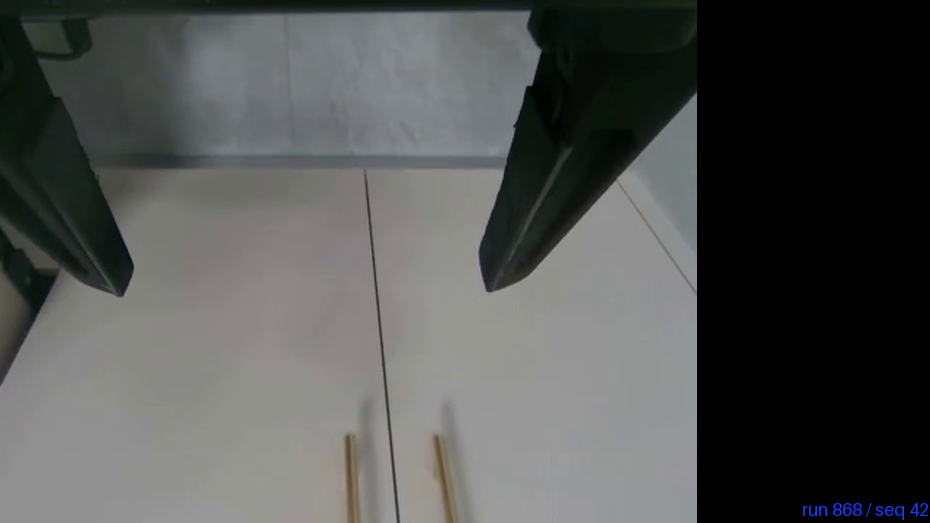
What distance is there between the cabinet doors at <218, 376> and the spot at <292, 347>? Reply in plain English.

Best guess: 8.5 cm.

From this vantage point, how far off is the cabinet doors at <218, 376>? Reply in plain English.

I'd say 50.6 cm.

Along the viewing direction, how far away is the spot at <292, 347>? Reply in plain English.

Estimated at 53.1 cm.

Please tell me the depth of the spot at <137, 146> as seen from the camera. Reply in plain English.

The depth is 84.6 cm.

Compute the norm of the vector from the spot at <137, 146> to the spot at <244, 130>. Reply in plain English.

Straight line: 19.8 cm.

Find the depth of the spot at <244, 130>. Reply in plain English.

83.8 cm or so.

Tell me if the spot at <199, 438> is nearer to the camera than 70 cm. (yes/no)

yes

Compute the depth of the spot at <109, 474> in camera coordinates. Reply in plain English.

It's 43.3 cm away.

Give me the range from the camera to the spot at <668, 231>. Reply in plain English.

The depth is 65.1 cm.

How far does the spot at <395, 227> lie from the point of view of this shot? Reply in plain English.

Depth: 67.1 cm.

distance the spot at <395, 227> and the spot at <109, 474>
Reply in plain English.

About 44.4 cm.

